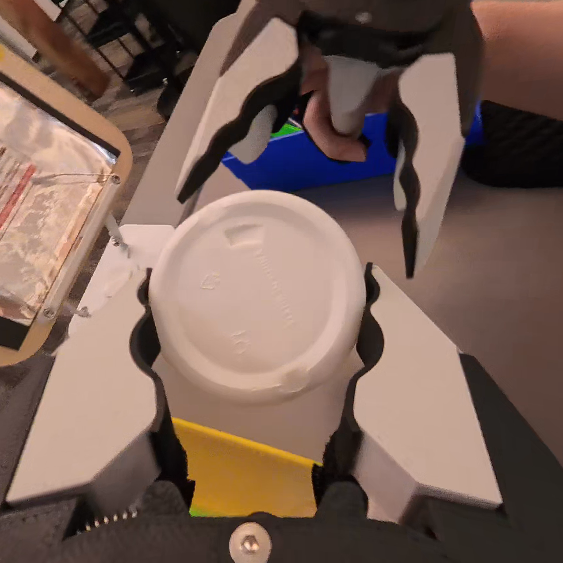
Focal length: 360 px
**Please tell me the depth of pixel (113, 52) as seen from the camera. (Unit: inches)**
120.1 inches

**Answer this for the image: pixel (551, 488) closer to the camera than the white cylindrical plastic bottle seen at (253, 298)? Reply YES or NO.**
YES

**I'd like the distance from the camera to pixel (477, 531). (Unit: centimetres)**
5.5 centimetres

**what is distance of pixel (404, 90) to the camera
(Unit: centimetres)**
17.1 centimetres

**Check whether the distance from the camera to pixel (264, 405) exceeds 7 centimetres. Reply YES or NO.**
YES

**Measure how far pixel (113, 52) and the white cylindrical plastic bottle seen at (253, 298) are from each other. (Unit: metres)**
3.802 metres

